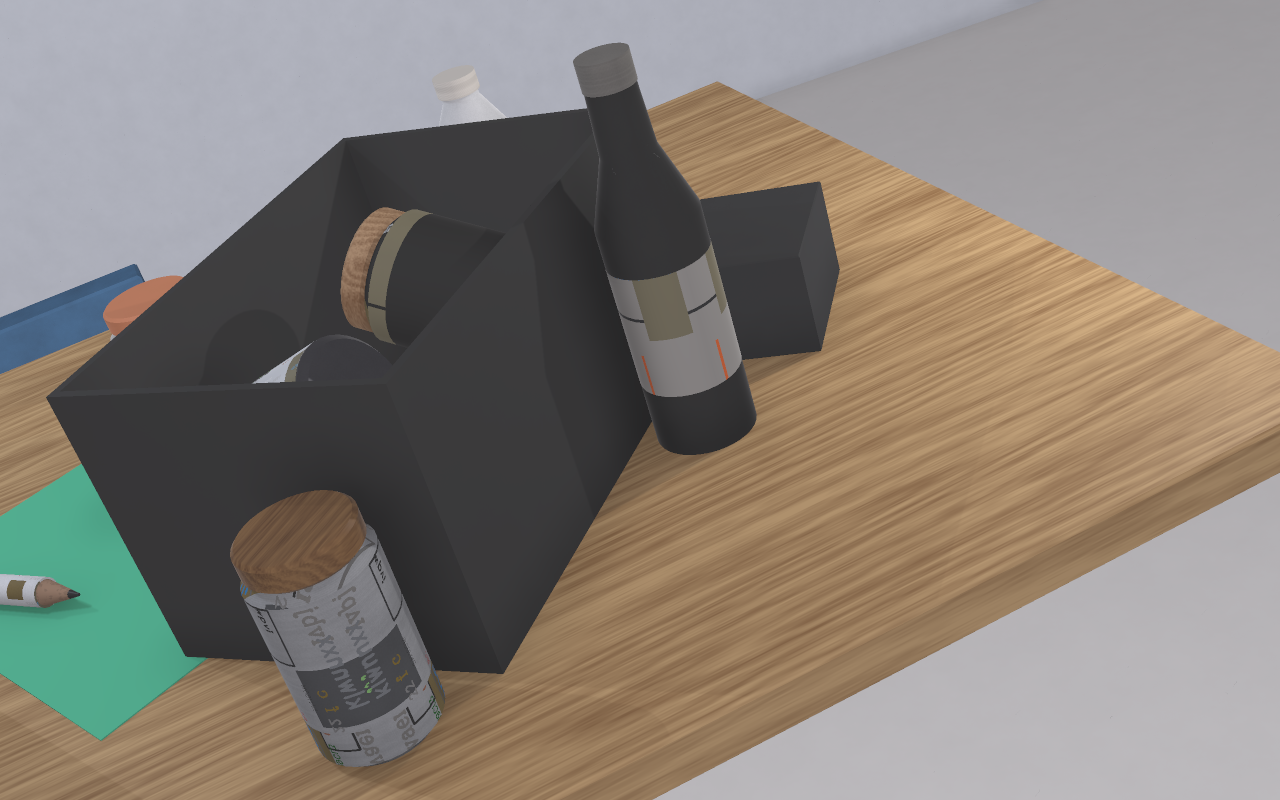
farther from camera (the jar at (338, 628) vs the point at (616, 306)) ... the point at (616, 306)
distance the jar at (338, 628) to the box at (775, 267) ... 37 cm
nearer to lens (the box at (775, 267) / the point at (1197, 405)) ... the point at (1197, 405)
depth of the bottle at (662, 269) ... 81 cm
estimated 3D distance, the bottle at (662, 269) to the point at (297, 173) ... 287 cm
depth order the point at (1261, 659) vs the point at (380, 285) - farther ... the point at (1261, 659)
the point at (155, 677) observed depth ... 82 cm
